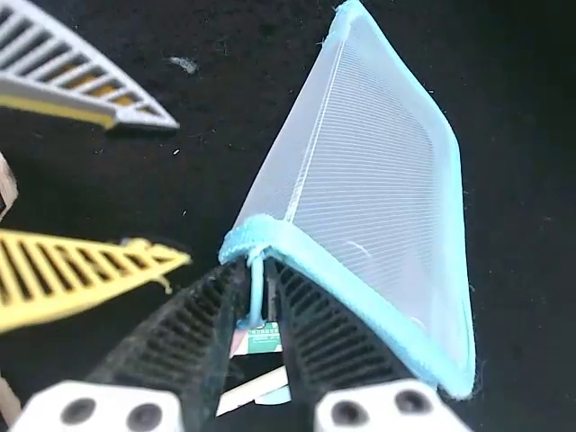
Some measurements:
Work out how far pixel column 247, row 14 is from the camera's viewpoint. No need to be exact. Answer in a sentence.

In this image, the depth of pixel column 247, row 14 is roughly 28 cm.

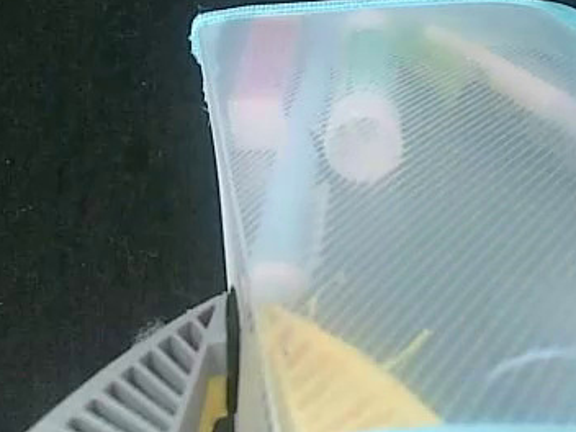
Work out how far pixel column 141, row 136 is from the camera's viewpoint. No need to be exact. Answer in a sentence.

In this image, the depth of pixel column 141, row 136 is roughly 24 cm.

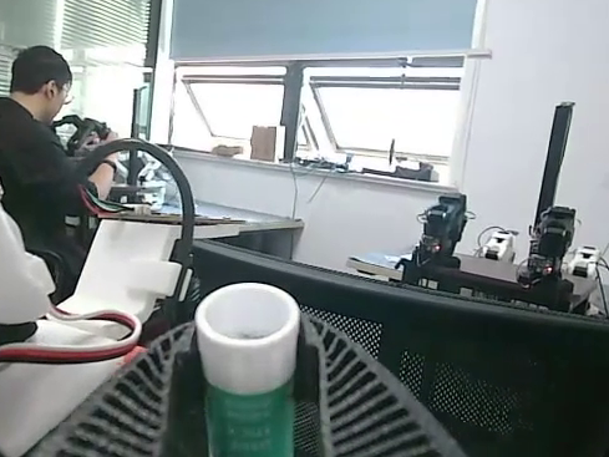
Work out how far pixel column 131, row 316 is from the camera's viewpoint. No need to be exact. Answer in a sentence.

In this image, the depth of pixel column 131, row 316 is roughly 16 cm.

